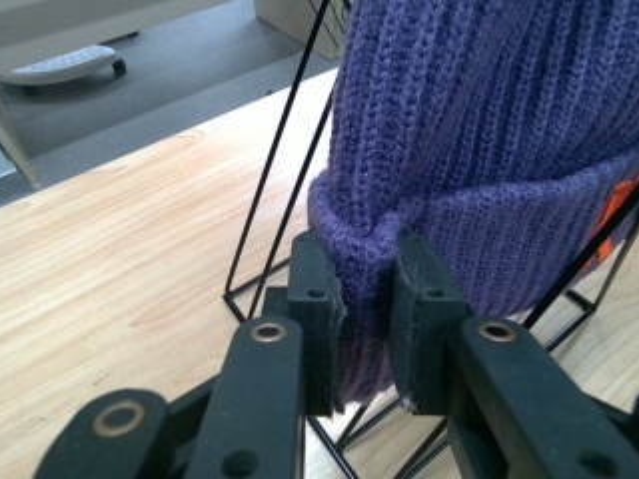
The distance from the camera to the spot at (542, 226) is 4.2 inches.
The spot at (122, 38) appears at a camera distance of 73.2 inches.
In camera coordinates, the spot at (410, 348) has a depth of 3.0 inches.
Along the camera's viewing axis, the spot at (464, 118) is 3.6 inches out.
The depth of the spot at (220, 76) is 64.4 inches.
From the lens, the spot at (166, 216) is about 14.0 inches away.
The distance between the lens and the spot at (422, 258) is 3.2 inches.
